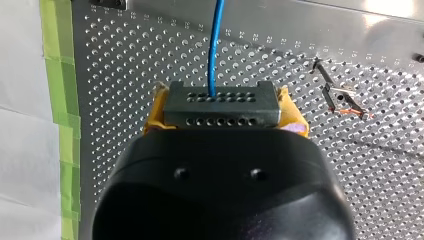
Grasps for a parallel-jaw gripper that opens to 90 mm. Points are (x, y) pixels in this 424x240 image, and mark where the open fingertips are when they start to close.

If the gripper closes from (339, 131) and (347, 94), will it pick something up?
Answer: No

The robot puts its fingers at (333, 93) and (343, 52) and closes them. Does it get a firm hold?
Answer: No

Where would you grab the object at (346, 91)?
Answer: [[336, 114], [350, 74]]

